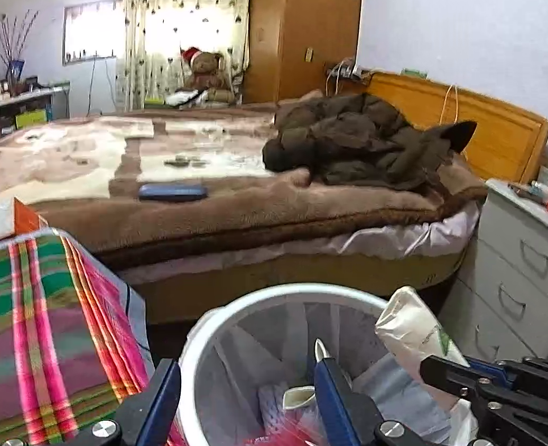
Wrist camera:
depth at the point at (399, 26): 1.486 meters
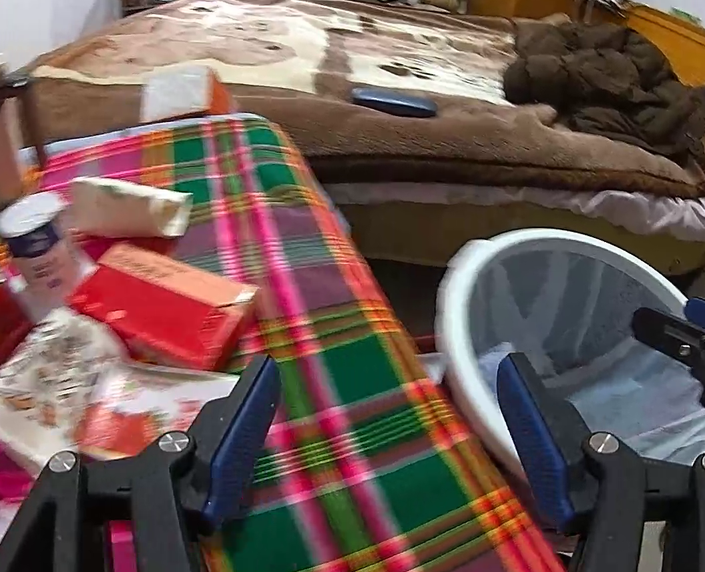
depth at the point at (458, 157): 0.547 meters
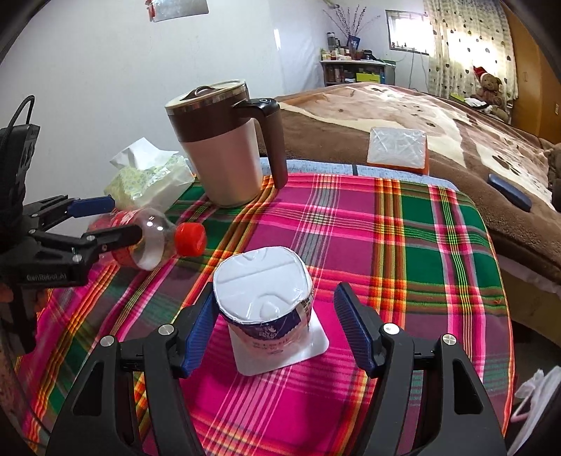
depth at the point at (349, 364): 0.109 meters
